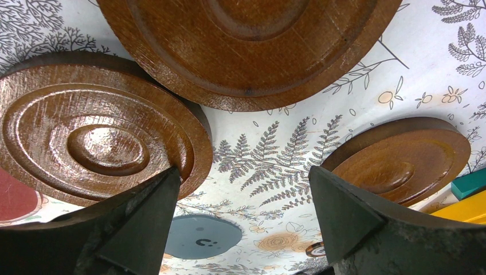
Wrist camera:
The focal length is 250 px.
Which way must you shift to be aligned with the brown coasters @ [109, 132]: left or right? -> left
Tell me the distance between the camera and the brown coasters @ [109, 132]. (Unit: millimetres) No need to be exact. -> 127
